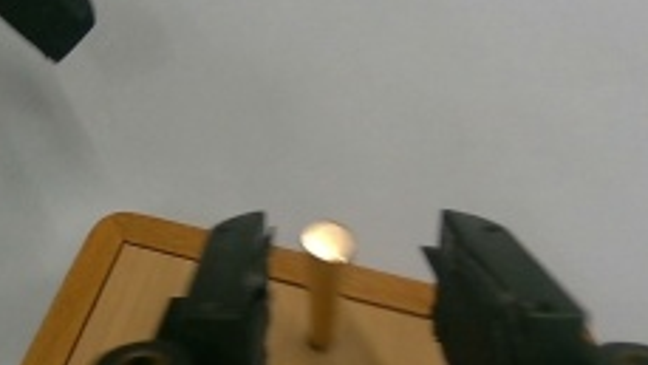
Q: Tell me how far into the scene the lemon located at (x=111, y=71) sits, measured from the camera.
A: There isn't a lemon in this view.
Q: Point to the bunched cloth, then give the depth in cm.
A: I'd need a view that shows the bunched cloth, and this one doesn't.
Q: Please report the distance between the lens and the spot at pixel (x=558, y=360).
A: Approximately 7.1 cm
